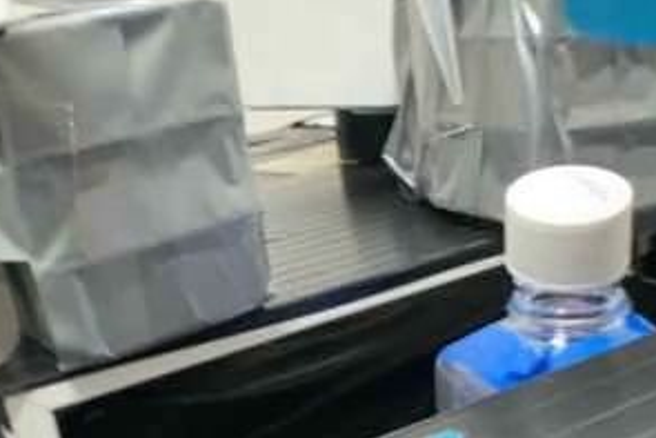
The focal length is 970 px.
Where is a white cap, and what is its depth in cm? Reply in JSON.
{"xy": [565, 212], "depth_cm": 30.6}
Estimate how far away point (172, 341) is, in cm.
35.0
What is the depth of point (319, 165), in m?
0.682
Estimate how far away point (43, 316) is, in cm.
32.2
